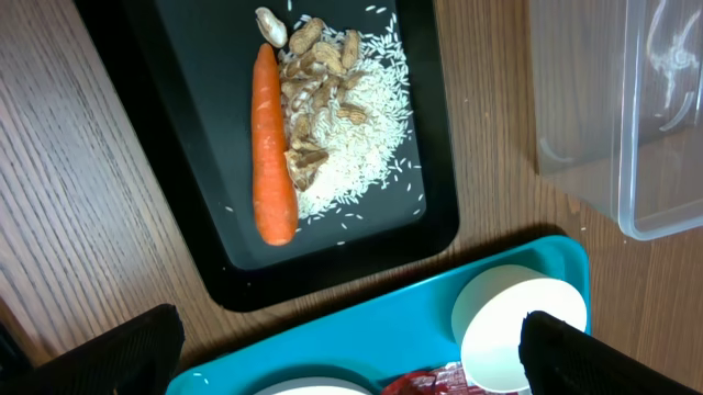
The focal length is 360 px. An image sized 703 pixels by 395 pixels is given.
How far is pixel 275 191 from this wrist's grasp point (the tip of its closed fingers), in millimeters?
161

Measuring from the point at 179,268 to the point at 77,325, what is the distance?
3.65 inches

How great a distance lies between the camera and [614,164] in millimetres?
217

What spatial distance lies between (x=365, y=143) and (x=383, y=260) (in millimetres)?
93

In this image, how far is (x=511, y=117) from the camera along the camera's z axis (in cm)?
29.1

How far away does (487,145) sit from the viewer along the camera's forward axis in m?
0.295

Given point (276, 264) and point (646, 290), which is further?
point (646, 290)

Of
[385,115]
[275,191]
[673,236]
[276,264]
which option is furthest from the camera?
[673,236]

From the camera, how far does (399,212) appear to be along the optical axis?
11.70 inches

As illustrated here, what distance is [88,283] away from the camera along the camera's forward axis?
0.880 ft

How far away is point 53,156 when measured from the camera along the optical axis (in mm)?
235

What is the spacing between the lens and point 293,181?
0.245 m

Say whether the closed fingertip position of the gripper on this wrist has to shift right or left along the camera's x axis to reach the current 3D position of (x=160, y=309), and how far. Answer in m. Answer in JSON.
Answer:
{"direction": "left", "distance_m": 0.046}

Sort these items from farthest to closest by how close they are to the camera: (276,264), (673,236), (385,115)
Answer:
(673,236), (276,264), (385,115)

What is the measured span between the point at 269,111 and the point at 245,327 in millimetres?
190

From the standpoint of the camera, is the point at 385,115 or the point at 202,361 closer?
the point at 385,115

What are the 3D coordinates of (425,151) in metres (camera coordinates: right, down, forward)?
(0.057, -0.036, 0.276)

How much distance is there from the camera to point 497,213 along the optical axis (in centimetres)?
32.0

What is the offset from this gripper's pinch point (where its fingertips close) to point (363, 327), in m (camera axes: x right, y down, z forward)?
(0.011, 0.086, 0.236)

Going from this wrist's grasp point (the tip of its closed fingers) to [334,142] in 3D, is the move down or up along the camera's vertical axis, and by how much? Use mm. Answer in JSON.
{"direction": "up", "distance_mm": 73}

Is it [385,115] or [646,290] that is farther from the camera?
[646,290]

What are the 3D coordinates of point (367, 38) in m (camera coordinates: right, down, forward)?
(0.010, -0.110, 0.245)

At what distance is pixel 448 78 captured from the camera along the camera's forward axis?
26.9 centimetres

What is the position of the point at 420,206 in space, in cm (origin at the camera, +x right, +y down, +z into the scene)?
(5.7, 0.7, 29.9)

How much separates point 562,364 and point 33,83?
30.2cm

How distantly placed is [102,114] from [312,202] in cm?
15.2

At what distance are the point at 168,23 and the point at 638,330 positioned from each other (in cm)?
56.4
